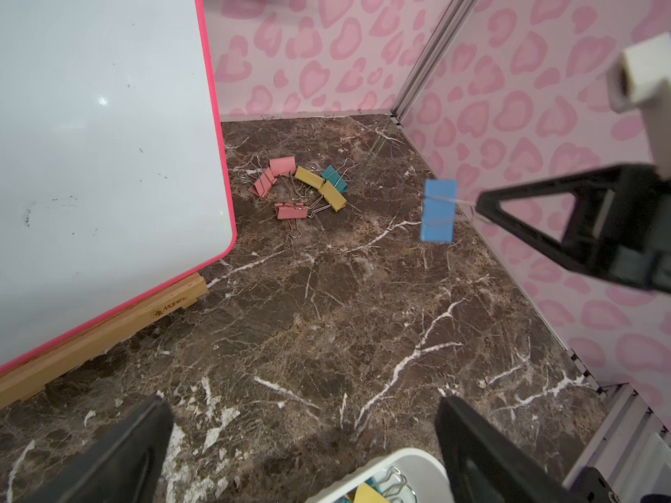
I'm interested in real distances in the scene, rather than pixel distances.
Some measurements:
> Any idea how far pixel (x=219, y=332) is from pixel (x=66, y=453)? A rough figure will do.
Roughly 16 centimetres in a straight line.
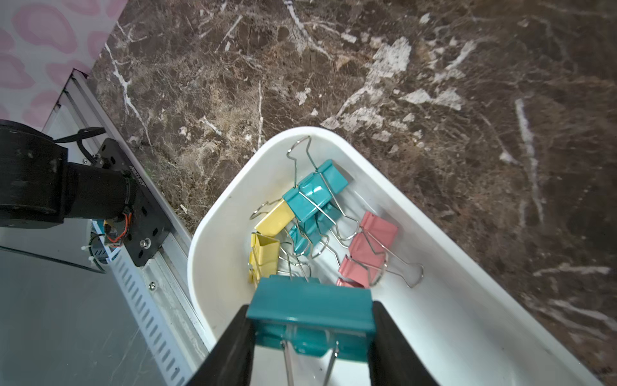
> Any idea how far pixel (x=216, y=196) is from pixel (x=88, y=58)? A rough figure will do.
Roughly 45 centimetres in a straight line.
